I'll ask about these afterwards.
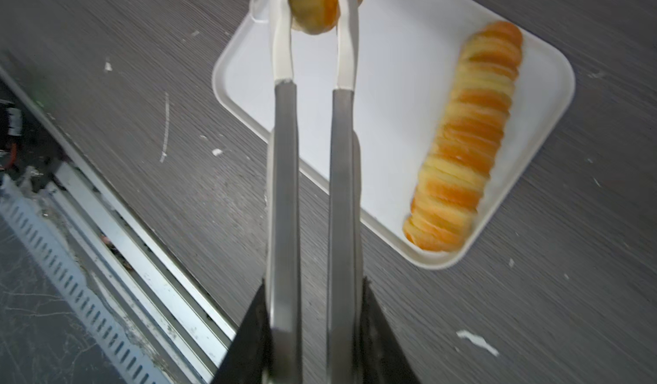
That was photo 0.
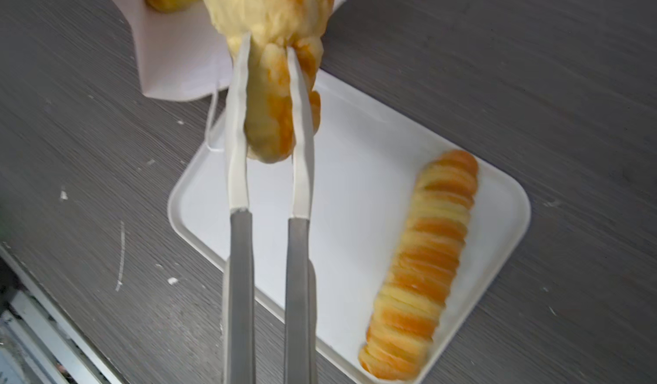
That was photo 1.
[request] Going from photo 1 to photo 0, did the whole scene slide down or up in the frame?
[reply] up
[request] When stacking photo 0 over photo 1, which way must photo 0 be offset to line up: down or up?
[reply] down
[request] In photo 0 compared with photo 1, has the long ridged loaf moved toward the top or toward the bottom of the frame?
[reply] toward the top
